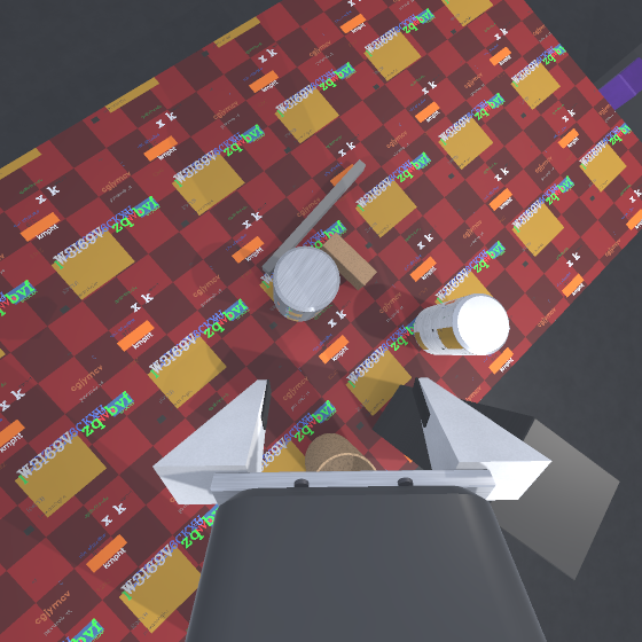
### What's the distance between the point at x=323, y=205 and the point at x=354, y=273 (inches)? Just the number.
4

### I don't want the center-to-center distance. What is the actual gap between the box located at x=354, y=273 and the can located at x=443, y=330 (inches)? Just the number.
4

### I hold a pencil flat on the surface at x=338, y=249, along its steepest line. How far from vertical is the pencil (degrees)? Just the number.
89

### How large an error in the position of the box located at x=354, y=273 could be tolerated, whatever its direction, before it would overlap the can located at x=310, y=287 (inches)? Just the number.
1

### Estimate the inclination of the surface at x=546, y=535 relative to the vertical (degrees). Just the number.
90

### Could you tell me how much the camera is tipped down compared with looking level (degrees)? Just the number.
80

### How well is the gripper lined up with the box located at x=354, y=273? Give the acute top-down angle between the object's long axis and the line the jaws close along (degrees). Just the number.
43

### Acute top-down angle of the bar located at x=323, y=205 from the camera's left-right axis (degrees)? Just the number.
51

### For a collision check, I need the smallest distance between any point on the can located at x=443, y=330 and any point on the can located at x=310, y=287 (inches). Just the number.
5

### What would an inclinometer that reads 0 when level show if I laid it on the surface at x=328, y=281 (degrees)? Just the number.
0

